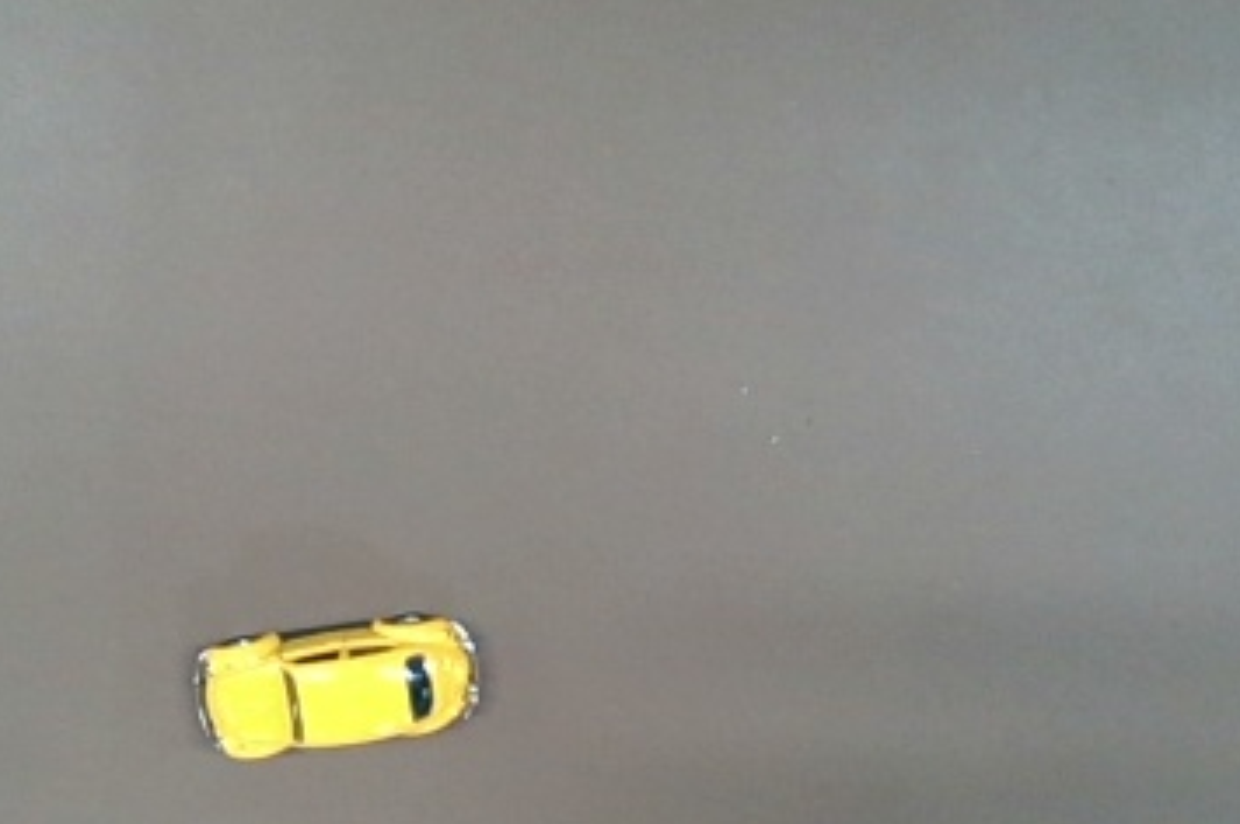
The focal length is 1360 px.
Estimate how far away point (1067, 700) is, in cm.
55.7
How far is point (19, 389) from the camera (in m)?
0.537
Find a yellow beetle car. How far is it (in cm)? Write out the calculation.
Pixel: (372, 682)
Edges: (197, 704), (477, 667)
Apparent span = √((477 − 197)² + (704 − 667)²) = 282 px
True span ≈ 11.3 cm
Distance from the camera = focal length × true span / apparent span = 1360 × 11.3 / 282 = 54.5 cm
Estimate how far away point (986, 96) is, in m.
0.524
